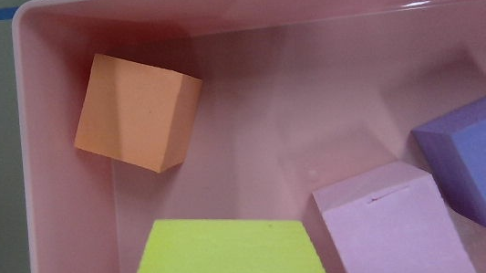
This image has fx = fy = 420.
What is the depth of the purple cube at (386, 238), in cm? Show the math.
Real span ≈ 6.2 cm
Endpoints: (341, 258), (448, 213)
Span in pixels = sqrt((448 - 341)^2 + (258 - 213)^2) = 116 px
Distance from the camera = focal length * real span / span in pixels = 420 * 6.2 / 116 = 22.4 cm
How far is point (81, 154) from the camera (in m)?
0.289
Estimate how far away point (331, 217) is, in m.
0.238
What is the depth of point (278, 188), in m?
0.304
